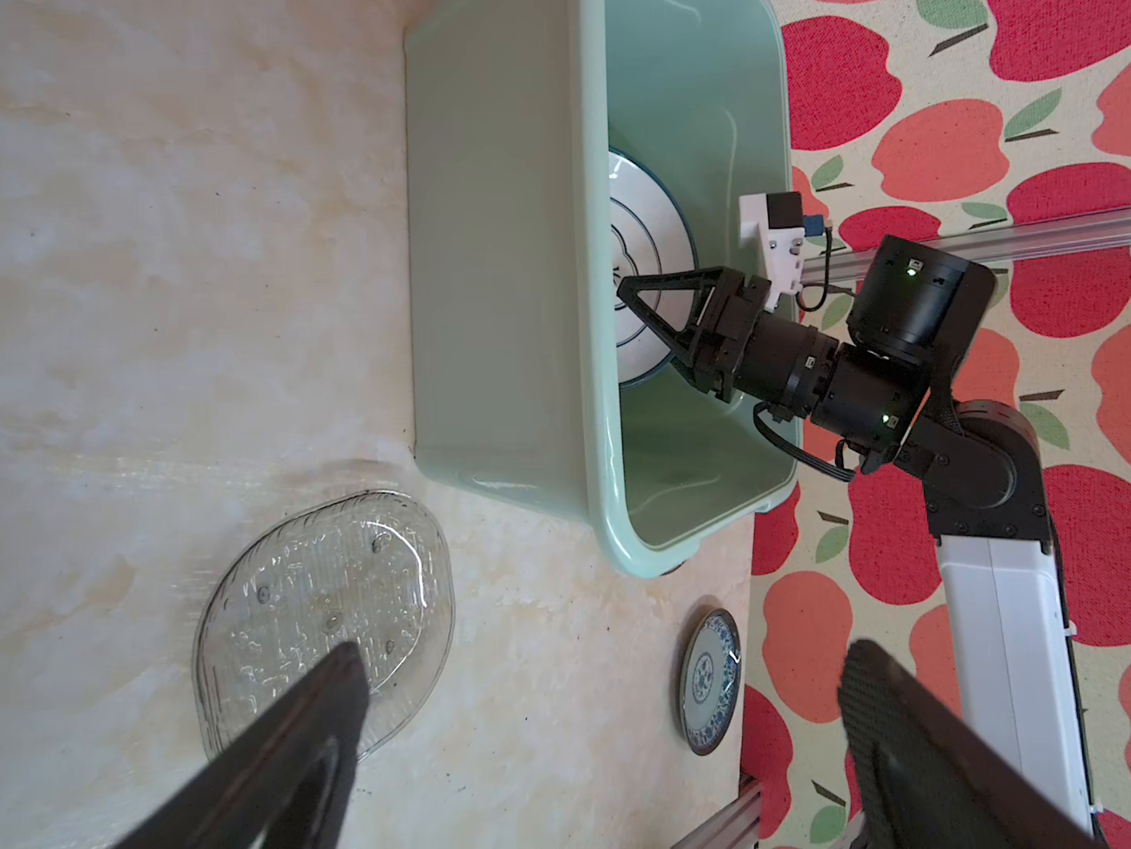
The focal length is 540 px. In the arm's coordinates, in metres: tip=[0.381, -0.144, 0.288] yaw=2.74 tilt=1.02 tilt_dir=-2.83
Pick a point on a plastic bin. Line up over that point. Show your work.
Plastic bin: at (509, 66)
Where the gripper would land: (164, 520)
Error right in the picture ≈ 0.101 m
Error up in the picture ≈ 0.221 m
Picture right, in the arm's axes = (cos(yaw), sin(yaw)) = (cos(2.74), sin(2.74)) = (-0.920, 0.391)
Picture up, in the arm's axes = (-sin(yaw), cos(yaw)) = (-0.391, -0.920)
Move = error right × picture right + error up × picture up = 0.101 × (-0.920, 0.391) + 0.221 × (-0.391, -0.920) = (-0.179, -0.164) m
Goal = tip + move = (0.381, -0.144) + (-0.179, -0.164) = (0.202, -0.308) m
Length of the move = √((-0.179)² + (-0.164)²) = 0.243 m
Lined up before the move (within 0.02 m)? 0.243 ≥ 0.02, so no
